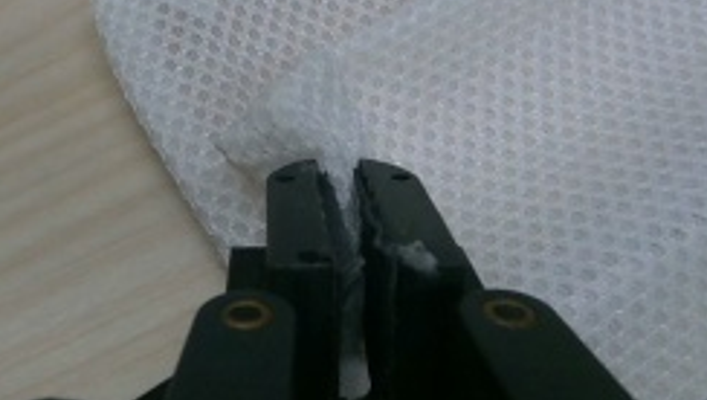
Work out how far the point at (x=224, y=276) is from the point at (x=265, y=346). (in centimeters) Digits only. 6.2
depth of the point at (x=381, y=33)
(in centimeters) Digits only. 12.5
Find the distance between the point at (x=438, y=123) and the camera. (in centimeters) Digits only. 12.1
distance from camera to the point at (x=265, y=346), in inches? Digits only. 2.5
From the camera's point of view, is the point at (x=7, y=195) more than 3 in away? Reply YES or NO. YES
